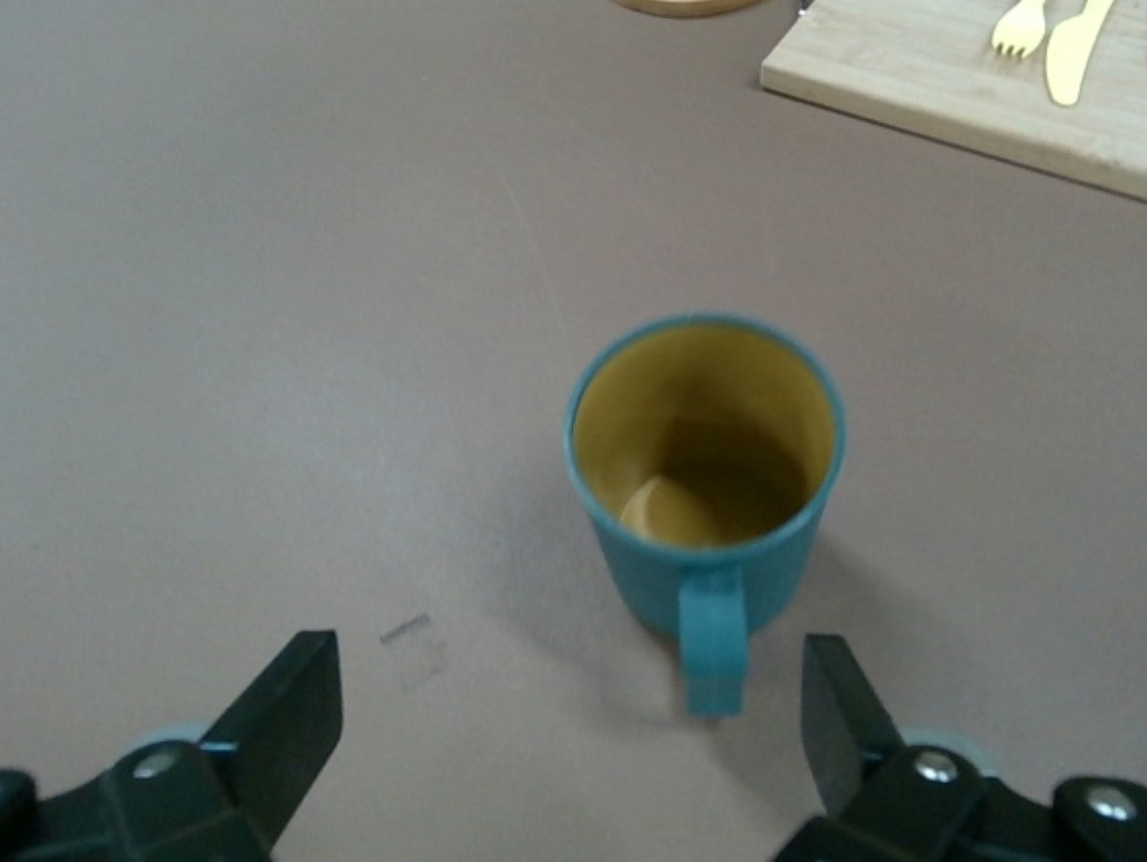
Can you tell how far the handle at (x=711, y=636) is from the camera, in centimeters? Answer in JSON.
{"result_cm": 21.1}
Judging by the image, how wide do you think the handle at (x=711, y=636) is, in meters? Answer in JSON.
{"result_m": 0.017}
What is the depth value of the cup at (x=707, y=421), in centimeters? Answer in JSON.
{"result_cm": 29.9}
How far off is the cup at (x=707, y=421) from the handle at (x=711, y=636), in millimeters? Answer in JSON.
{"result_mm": 103}
